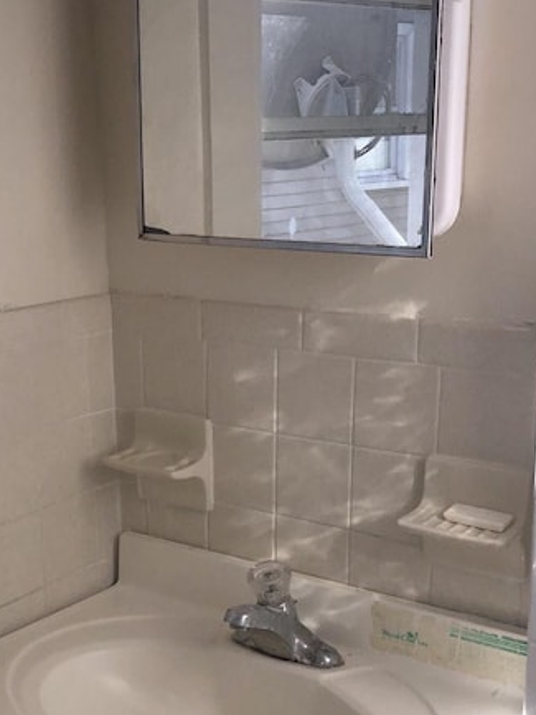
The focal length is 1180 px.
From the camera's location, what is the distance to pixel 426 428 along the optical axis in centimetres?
147

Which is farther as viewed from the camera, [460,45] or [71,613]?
[71,613]

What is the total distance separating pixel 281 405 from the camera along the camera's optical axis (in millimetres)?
1590

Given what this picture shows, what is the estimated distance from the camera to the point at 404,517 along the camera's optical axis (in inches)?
57.2

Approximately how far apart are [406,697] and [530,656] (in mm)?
170

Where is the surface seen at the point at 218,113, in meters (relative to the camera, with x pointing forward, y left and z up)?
(1.54, 0.06, 0.31)

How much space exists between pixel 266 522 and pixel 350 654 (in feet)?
0.73

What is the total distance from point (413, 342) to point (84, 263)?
0.50 meters

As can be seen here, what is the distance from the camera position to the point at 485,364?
1.41m

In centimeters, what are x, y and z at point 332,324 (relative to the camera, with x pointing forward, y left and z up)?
(153, -8, 4)

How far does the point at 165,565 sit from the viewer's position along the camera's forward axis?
5.66 feet

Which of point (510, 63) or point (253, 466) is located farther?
point (253, 466)

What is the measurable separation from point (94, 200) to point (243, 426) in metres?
0.39

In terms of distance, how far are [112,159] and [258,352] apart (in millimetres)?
353

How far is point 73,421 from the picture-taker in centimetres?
169

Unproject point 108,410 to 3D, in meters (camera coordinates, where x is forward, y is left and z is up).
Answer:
(1.75, 0.24, -0.08)

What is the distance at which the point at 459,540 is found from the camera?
1388 millimetres

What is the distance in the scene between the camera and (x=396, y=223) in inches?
54.9

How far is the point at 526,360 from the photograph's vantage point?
1386mm

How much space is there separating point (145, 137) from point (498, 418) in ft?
1.94

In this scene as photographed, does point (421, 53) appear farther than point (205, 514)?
No
